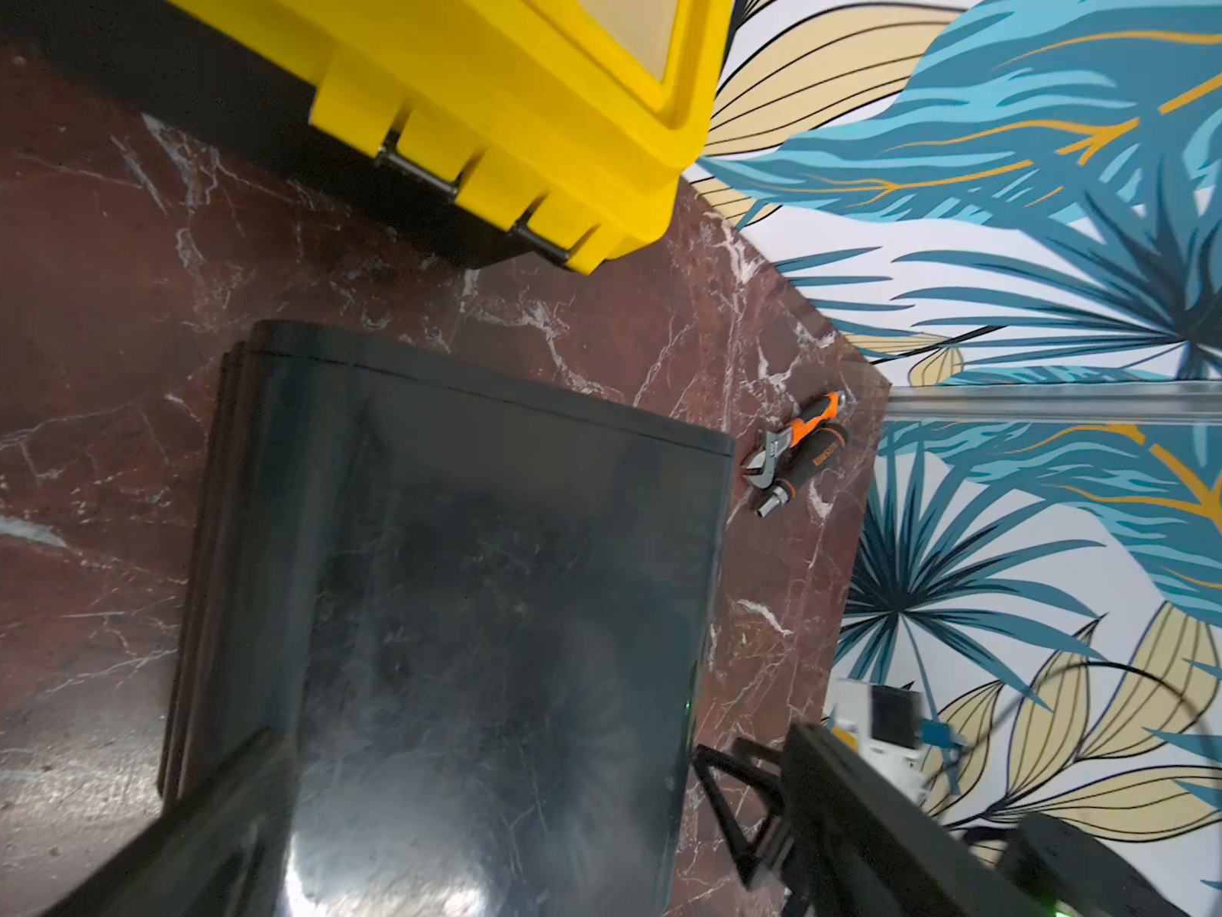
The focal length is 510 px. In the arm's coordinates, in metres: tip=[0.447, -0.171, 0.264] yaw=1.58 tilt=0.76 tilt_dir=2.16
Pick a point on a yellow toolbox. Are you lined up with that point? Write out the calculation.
Yellow toolbox: pixel (522, 105)
Going straight down, the gripper lands at: (408, 640)
Gap right in the image ≈ 0.051 m
Gap up in the image ≈ 0.154 m
Image right, in the arm's axes = (cos(yaw), sin(yaw)) = (cos(1.58), sin(1.58)) = (-0.009, 1.000)
Image up, in the arm's axes = (-sin(yaw), cos(yaw)) = (-1.000, -0.009)
Move = gap right * image right + gap up * image up = 0.051 * (-0.009, 1.000) + 0.154 * (-1.000, -0.009) = (-0.154, 0.050) m
New position = tip + move = (0.447, -0.171) + (-0.154, 0.050) = (0.293, -0.121) m
Length of the move = sqrt((-0.154)^2 + 0.050^2) = 0.162 m
Lined up (within 0.02 m)? 0.162 >= 0.02, so no
